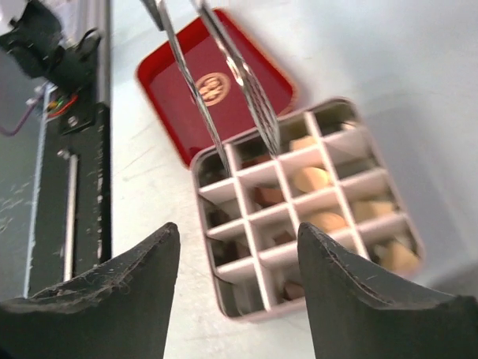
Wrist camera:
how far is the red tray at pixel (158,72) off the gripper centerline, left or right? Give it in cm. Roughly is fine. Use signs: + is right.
-13

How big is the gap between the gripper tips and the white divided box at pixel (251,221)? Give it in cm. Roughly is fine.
18

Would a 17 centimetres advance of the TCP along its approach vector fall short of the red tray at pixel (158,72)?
Yes.

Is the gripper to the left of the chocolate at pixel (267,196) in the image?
Yes.

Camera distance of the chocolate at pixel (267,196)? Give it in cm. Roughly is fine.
36

